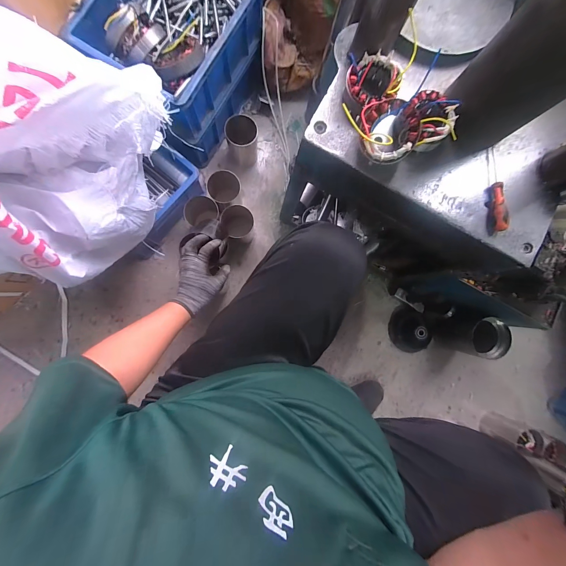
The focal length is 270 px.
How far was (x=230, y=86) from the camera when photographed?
762mm

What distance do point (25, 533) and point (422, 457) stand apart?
52.2 centimetres

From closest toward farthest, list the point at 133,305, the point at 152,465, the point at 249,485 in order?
the point at 152,465, the point at 249,485, the point at 133,305

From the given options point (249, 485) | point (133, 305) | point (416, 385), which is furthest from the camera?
point (416, 385)

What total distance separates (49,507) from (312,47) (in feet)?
3.548

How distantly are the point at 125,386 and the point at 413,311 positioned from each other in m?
0.845

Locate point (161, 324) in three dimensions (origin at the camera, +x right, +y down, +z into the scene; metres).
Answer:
(-0.232, 0.078, 0.517)

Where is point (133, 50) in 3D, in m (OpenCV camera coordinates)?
(-0.338, -0.523, 0.607)

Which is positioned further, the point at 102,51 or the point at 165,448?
the point at 102,51

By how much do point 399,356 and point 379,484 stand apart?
653 mm

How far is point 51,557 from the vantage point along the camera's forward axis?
0.416 ft

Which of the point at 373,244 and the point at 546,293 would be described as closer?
the point at 546,293

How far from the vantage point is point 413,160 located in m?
0.470

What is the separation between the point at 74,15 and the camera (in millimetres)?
587

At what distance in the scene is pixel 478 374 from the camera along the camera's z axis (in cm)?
94.0

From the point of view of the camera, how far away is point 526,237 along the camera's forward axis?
0.479 metres

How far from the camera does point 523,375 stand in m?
0.986

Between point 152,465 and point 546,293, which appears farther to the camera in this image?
point 546,293

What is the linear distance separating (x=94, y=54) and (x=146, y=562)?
0.909 m

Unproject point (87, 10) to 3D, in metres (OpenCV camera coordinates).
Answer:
(-0.434, -0.604, 0.597)

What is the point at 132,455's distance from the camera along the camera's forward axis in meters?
0.177

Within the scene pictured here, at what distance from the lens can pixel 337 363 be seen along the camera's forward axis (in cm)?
89.6

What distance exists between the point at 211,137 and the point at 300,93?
36.4 cm
